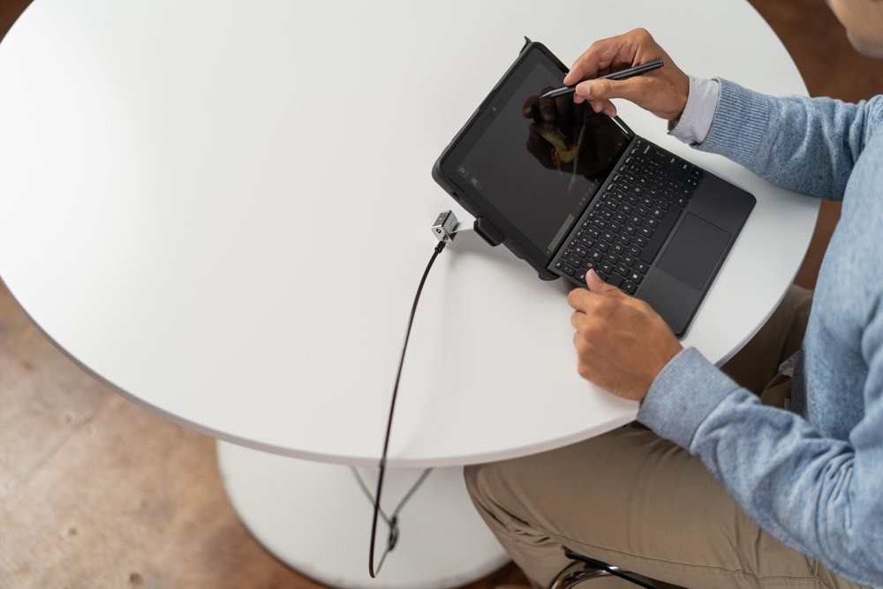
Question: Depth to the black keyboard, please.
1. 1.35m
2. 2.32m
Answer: 1. 1.35m

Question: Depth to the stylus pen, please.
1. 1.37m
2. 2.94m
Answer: 1. 1.37m

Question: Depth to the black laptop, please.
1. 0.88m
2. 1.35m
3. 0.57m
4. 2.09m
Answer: 2. 1.35m

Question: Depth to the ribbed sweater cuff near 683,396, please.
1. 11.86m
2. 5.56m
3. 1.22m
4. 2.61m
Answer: 3. 1.22m

